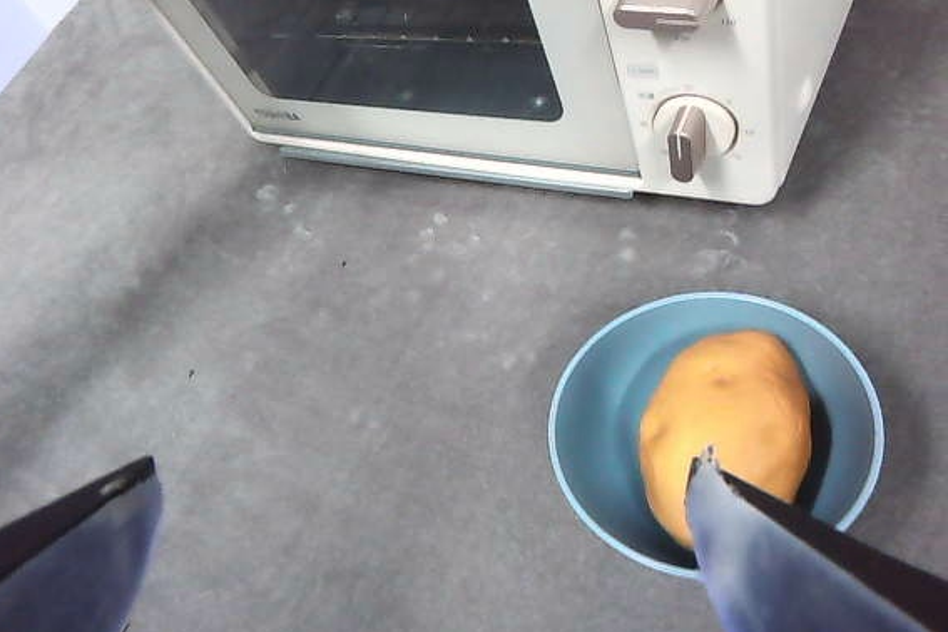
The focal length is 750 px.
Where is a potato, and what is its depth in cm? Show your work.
Pixel: (726, 412)
Endpoints: (641, 469), (808, 392)
Apparent size = sqrt((808 - 641)**2 + (469 - 392)**2) = 184 px
True size ~ 7.2 cm
Distance = focal length * true size / apparent size = 750 * 7.2 / 184 = 29.3 cm
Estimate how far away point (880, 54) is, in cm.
41.8
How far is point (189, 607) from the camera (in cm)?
40.2
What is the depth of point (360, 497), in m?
0.398
